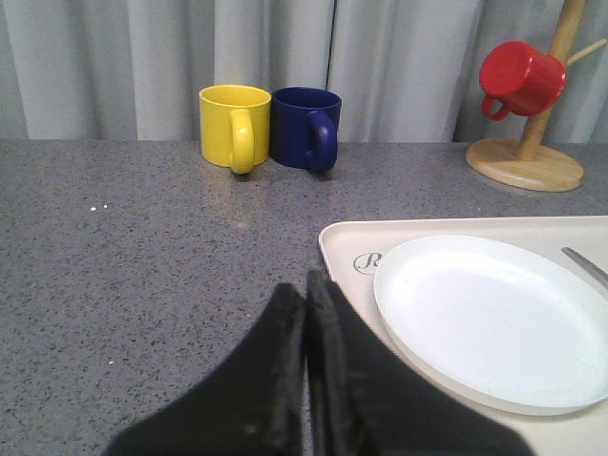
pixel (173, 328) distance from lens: 346 mm
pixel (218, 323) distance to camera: 353 mm
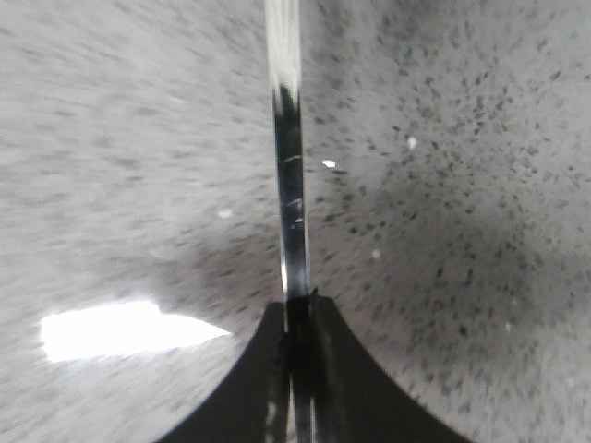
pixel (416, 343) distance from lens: 149 mm
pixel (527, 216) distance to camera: 145 mm
